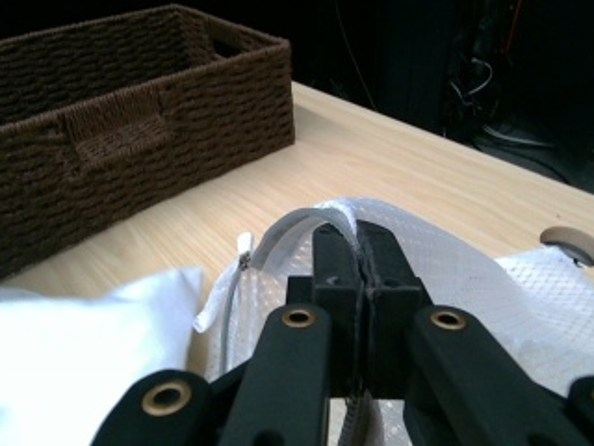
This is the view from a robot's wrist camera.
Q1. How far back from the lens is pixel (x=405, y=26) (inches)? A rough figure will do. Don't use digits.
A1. Forty-nine inches

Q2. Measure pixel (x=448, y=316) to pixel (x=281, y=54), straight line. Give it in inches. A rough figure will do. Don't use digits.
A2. Sixteen inches

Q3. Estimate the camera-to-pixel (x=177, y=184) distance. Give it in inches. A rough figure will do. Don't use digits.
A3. Seventeen inches

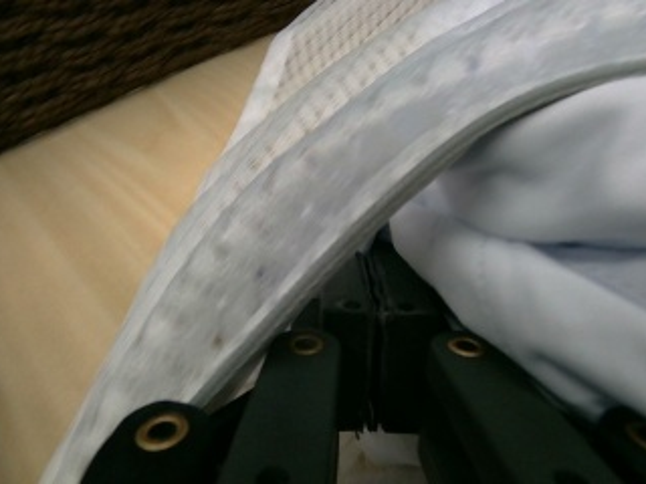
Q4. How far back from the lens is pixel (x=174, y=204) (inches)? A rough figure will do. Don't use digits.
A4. Seven inches

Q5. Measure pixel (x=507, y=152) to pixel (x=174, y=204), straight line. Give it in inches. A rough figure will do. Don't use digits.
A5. Five inches

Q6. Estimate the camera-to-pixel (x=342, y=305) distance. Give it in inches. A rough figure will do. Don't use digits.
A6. Three inches

